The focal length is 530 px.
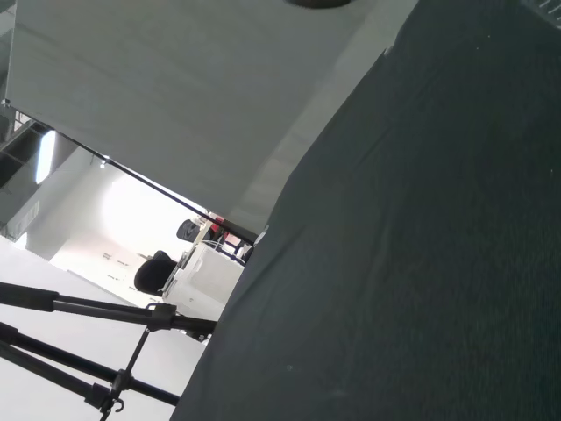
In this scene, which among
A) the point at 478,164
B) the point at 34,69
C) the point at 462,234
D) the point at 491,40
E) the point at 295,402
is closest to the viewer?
the point at 462,234

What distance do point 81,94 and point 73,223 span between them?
5.925 meters

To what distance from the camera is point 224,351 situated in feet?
1.945

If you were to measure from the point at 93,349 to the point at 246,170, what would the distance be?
96.2 centimetres

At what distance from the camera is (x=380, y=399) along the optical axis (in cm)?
21.6

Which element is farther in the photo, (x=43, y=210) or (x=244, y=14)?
(x=43, y=210)

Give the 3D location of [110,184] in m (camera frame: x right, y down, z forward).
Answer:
(-2.547, -0.395, 7.926)

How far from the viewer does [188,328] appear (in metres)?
0.812

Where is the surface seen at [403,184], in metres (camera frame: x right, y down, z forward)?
(0.076, -0.017, 0.339)

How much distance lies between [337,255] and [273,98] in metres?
1.730

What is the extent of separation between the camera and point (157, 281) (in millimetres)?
3272

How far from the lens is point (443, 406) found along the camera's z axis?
176mm

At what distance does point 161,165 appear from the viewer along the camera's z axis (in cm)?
244.9

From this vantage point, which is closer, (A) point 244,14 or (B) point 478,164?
(B) point 478,164

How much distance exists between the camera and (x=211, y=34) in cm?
191.7

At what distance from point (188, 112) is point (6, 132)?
6.037 metres

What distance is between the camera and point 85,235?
7.667 metres

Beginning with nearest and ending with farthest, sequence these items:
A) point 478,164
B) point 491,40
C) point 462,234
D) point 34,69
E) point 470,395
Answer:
point 470,395, point 462,234, point 478,164, point 491,40, point 34,69

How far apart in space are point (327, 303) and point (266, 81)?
5.729 feet

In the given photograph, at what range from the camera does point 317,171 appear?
701 mm

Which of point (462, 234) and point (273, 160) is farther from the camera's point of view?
point (273, 160)

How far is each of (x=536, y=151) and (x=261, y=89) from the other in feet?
6.178

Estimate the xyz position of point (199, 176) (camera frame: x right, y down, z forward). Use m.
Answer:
(-0.383, -0.159, 2.453)
